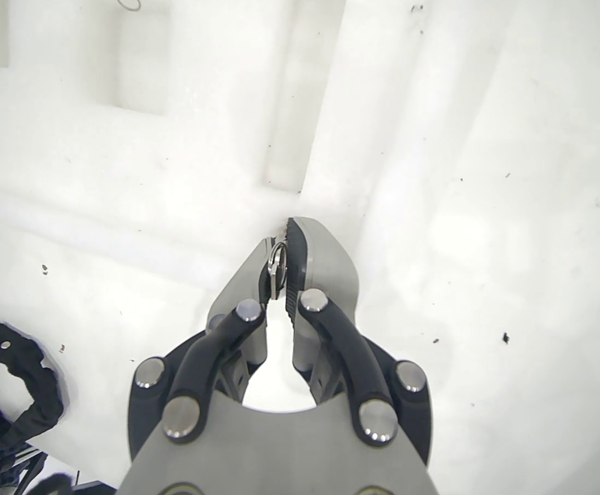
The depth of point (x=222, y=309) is 9.4cm.
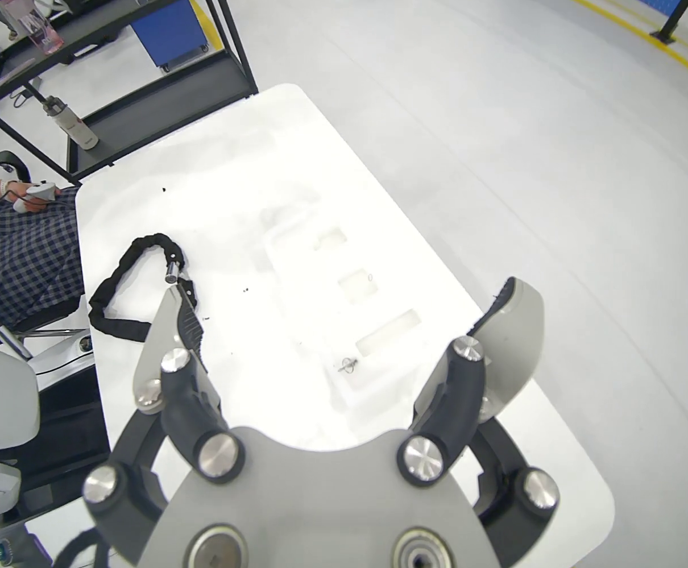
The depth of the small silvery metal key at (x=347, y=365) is 37.7cm.
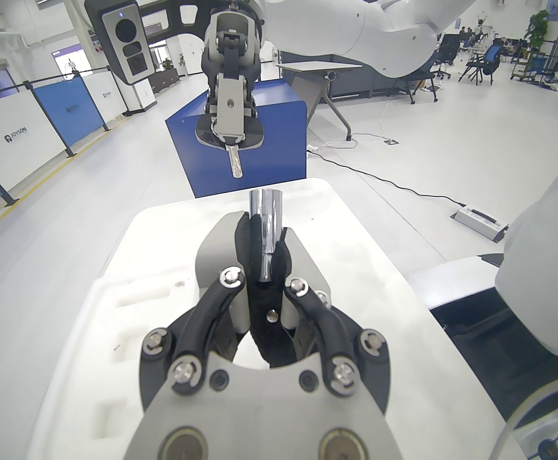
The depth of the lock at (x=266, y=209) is 12.1cm.
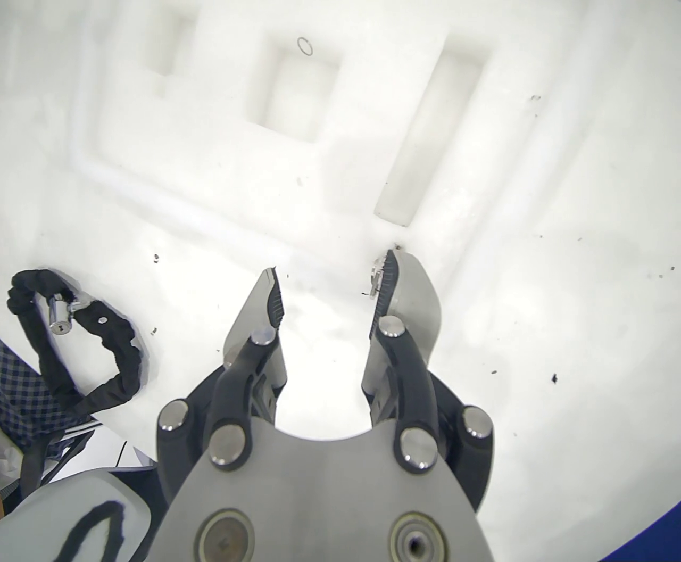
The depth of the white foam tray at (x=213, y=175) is 18.7cm.
